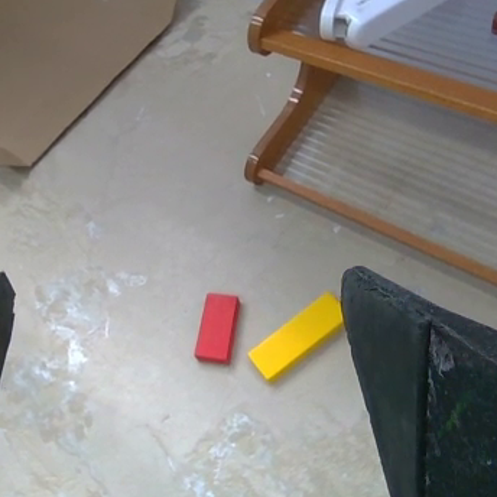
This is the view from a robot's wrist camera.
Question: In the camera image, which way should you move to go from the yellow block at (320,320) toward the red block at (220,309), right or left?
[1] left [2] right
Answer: [1]

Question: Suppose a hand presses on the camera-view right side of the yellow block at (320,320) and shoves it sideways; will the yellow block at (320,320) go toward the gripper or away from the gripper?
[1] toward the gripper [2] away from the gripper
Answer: [1]

